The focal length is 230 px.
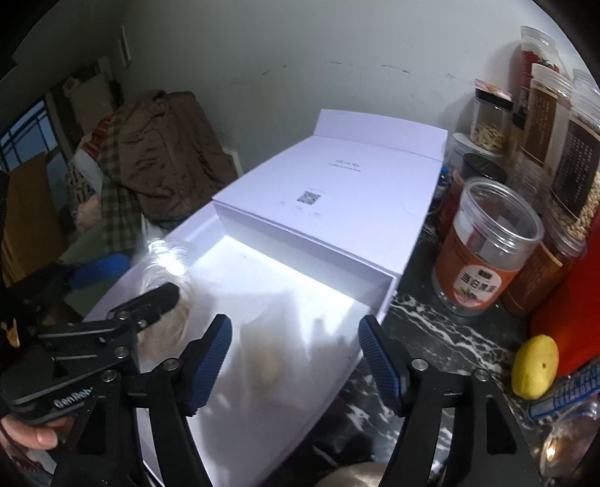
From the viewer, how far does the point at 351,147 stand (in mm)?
307

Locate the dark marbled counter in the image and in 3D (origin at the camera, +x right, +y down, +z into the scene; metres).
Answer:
(431,337), at (0.124, 0.074, 0.175)

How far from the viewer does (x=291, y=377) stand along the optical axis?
170mm

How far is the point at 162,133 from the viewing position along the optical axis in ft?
1.774

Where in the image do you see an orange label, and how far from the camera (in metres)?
(451,265), 0.171 metres

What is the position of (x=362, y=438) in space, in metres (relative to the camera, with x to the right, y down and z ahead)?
(0.050, 0.138, 0.130)

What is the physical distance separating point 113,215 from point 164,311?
24.21 inches

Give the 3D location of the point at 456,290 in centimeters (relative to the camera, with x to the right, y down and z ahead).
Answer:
(14.6, 3.1, 17.1)

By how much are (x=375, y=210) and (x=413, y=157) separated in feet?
0.479

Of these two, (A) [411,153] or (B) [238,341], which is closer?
(B) [238,341]

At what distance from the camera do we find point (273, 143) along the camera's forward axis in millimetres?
582

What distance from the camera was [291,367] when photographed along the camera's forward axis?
0.176 meters

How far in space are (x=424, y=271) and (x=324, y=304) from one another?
0.118 m

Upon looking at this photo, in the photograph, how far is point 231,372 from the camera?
176 mm

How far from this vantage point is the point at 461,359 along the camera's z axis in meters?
0.154

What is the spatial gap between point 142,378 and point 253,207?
194mm

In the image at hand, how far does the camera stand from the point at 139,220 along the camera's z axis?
0.586 metres

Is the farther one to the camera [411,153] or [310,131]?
[310,131]

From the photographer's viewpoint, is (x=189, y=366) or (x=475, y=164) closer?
(x=189, y=366)

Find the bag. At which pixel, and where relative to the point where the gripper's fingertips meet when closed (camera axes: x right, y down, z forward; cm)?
[263, 360], offset (-2.9, 5.3, 5.3)

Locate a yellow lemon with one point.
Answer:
[534, 365]
